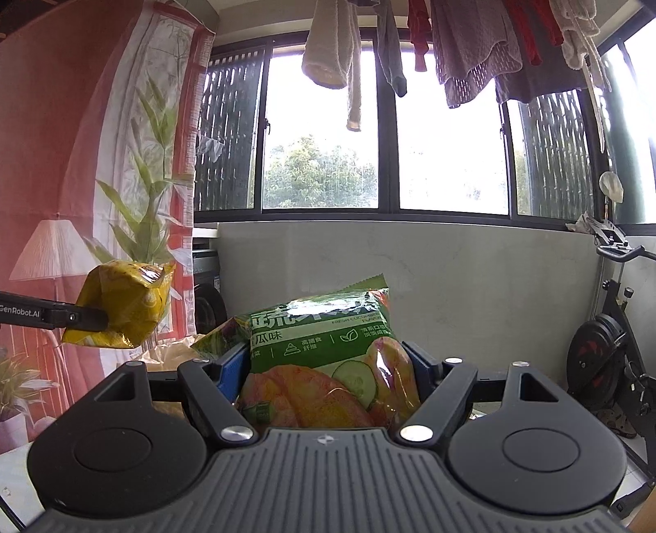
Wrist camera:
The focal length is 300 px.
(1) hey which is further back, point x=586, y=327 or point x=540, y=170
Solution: Point x=540, y=170
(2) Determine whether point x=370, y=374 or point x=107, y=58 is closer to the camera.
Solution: Point x=370, y=374
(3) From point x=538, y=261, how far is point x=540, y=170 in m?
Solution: Roughly 0.644 meters
